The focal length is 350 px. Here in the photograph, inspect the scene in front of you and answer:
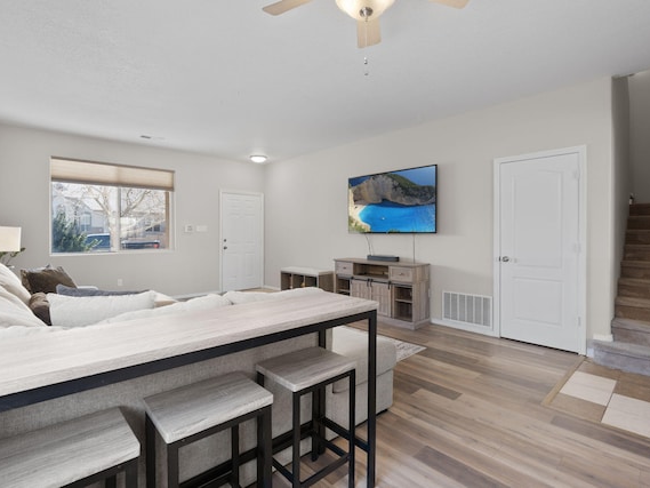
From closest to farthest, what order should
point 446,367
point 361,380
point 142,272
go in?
point 361,380, point 446,367, point 142,272

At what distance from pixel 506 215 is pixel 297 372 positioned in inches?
126

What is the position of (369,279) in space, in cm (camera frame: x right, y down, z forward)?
(60, 47, 460)

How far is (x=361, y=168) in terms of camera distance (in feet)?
17.4

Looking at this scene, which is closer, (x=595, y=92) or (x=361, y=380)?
(x=361, y=380)

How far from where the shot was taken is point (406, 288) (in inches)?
178

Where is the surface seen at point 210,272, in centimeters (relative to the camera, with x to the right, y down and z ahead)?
(-214, 54, 659)

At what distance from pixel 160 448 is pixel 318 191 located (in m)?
5.03

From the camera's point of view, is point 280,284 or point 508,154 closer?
point 508,154

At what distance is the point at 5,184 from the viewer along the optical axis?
15.5ft

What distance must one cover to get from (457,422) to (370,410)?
897 mm

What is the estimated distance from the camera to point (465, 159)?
409 centimetres

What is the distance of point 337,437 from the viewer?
77.4 inches

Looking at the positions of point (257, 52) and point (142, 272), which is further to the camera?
point (142, 272)

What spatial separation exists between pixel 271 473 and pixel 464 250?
3488 millimetres

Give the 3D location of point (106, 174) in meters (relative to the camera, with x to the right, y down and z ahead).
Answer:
(-3.38, -1.08, 5.49)

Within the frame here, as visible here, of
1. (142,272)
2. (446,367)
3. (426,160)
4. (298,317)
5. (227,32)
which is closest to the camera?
(298,317)

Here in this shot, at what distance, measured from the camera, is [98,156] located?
5.37 metres

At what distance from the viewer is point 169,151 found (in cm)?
603

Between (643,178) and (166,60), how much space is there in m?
6.47

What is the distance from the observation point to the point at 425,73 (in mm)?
3053

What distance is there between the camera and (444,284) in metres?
4.30

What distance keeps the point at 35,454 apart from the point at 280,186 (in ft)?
20.3
